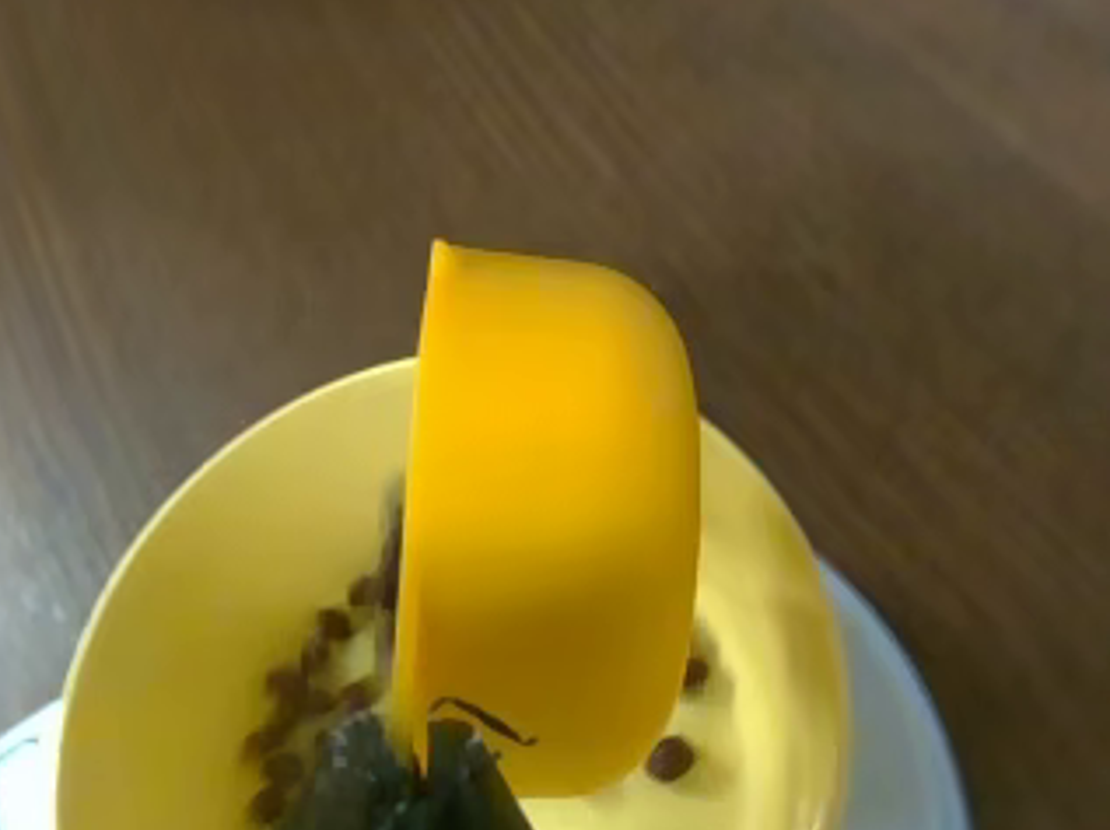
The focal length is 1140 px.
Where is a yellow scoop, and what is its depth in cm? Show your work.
Location: (555, 415)
Endpoints: (406, 512), (699, 541)
Span in the image = √((699 − 406)² + (541 − 512)²) = 294 px
Real span ≈ 3.0 cm
Depth = focal length × real span ÷ span in the image = 1140 × 3.0 ÷ 294 = 11.6 cm
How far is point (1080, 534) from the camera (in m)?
0.233
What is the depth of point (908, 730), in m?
0.187
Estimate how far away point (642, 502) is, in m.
0.110
